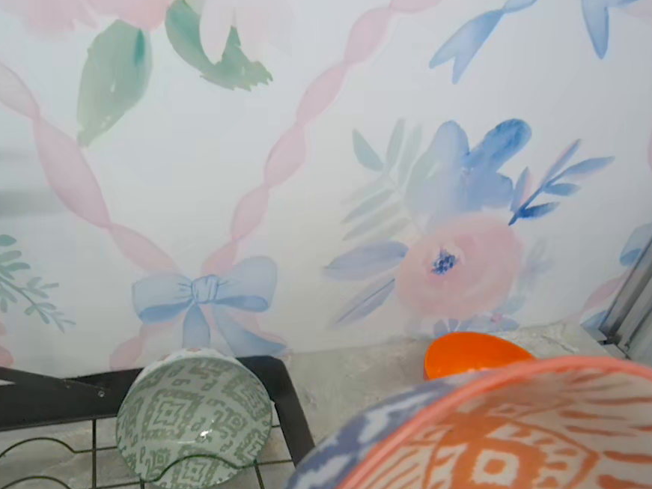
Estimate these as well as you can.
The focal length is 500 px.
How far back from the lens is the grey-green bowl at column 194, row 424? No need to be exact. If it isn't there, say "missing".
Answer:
40 cm
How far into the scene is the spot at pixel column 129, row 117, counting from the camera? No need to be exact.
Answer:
39 cm
